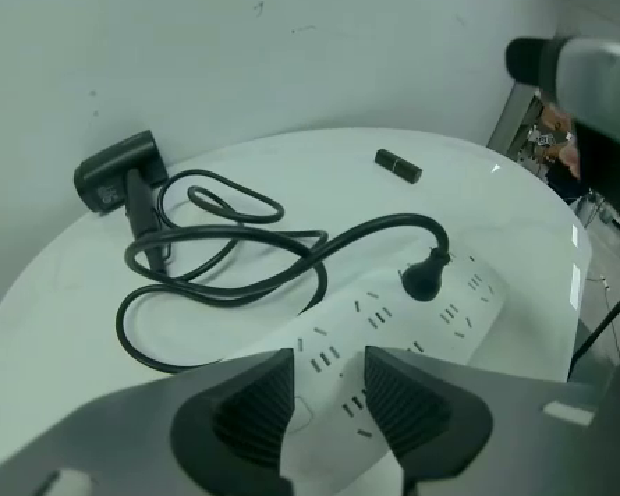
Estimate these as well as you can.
The distance between the lens and the white power strip at <443, 316> is 11.3cm.
The Euclidean distance from the white power strip at <443, 316> to the black plug at <425, 277> measures 2.9cm.
Relative to the black plug at <425, 277>, pixel <219, 346> is further back by 2.2cm.
Between pixel <342, 259> and pixel <283, 107>, the one closer to the camera is pixel <342, 259>.
Comparing how far pixel <449, 107> and pixel <205, 184> are from the camera, the nearer is pixel <205, 184>.
As the crow flies, pixel <287, 165> to pixel <283, 107> is 13.6cm.
The range from the camera to pixel <287, 165> is 28.7cm.
The segment joining pixel <342, 259> and pixel <219, 346> has a length of 12.0cm.
